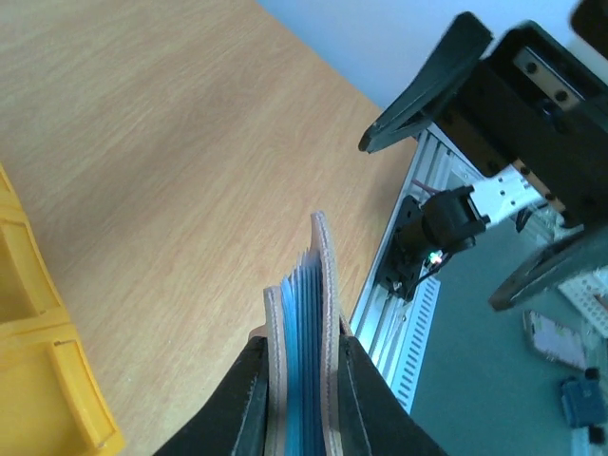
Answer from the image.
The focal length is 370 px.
Which has the lower depth value, the spot at (486, 336) or the spot at (58, 263)?
Answer:
The closer one is the spot at (58, 263).
Which has the lower depth value, the spot at (237, 278) or the spot at (88, 357)?
Answer:
The closer one is the spot at (88, 357).
Which has the lower depth value, the spot at (316, 251) or the spot at (373, 232)?
Answer:
The closer one is the spot at (316, 251).
How far from the spot at (280, 394) is the spot at (237, 278) (centimetres)?
Answer:
~40.7 centimeters
Give the depth of the spot at (280, 394) relative to the camera. (Unit: centimetres)
Answer:
Its depth is about 6.6 centimeters.
